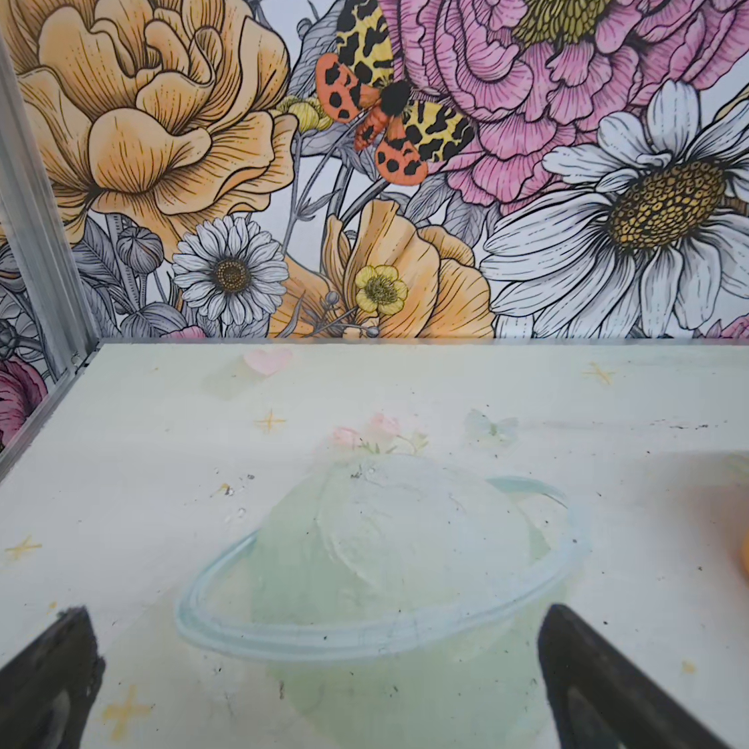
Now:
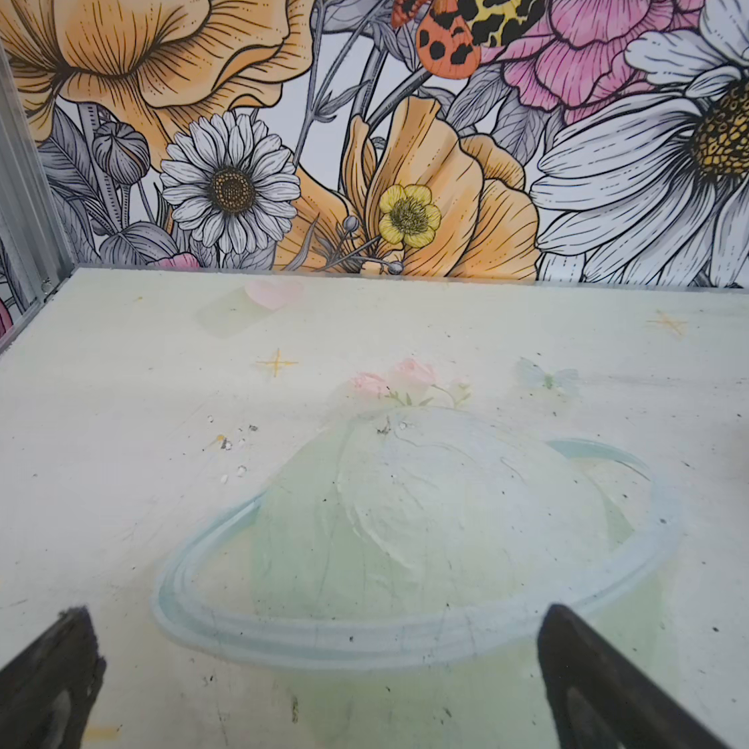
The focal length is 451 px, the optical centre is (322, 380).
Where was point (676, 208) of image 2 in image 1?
[604, 276]
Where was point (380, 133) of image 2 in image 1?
[352, 227]
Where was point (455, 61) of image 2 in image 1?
[407, 172]
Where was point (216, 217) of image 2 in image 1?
[219, 296]
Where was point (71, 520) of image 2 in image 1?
[109, 556]
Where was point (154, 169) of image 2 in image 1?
[166, 261]
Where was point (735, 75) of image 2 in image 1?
[633, 174]
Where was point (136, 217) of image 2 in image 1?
[151, 299]
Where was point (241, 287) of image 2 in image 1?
[240, 355]
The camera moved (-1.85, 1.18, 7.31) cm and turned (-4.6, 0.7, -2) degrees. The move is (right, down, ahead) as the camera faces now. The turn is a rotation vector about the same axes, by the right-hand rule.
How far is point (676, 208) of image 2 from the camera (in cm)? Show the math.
Same point in image 1: (604, 276)
Lens distortion: small, but non-square pixels can throw off triangulation
Depth: about 41.3 cm
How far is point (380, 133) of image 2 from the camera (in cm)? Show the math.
Same point in image 1: (352, 227)
Lens distortion: small, but non-square pixels can throw off triangulation
Depth: about 38.9 cm
